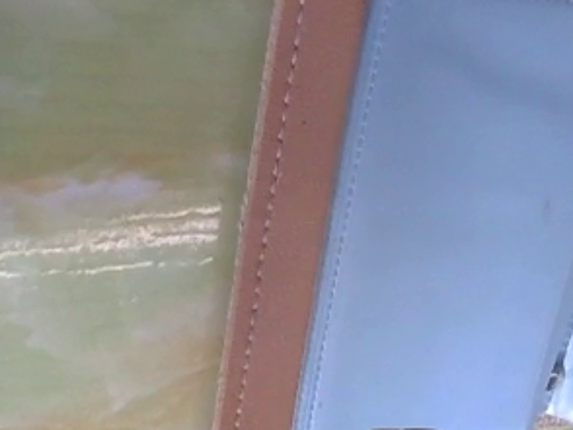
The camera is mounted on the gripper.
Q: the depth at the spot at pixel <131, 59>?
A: 4.4 in
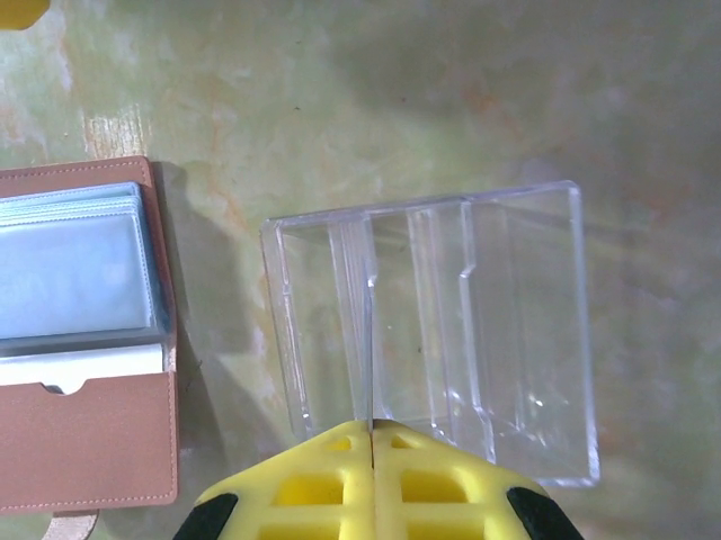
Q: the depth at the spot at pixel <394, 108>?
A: 7.7 in
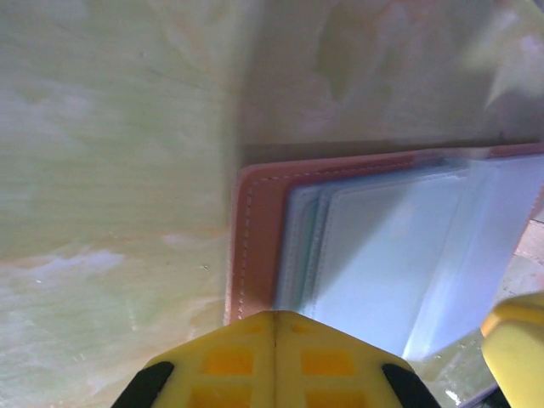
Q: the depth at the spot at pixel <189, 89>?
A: 2.6 in
